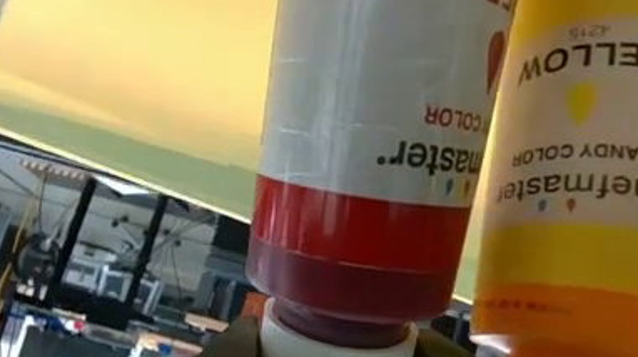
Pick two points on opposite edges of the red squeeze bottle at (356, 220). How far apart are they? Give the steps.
Physical size ≈ 3.2 cm
Edges: (256, 206), (463, 236)
Apparent size = sqrt((463 - 256)^2 + (236 - 206)^2) = 209 px
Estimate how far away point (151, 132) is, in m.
0.265
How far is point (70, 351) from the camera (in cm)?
285.2
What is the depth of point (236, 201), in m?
0.277
